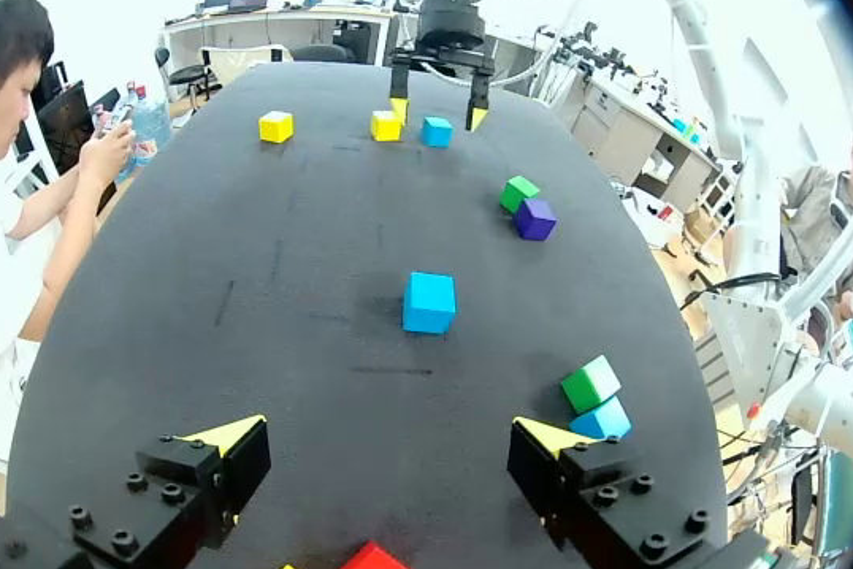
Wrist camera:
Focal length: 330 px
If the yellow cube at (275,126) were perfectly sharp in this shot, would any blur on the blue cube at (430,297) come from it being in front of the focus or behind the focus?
In front of the focus.
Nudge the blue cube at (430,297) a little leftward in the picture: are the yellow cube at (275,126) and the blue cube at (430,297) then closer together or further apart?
Closer together.
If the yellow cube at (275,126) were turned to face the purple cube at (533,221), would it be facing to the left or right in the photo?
Right.
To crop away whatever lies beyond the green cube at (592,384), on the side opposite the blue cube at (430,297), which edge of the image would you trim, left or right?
Right.
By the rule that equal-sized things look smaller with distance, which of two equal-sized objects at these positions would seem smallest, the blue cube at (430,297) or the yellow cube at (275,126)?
The yellow cube.
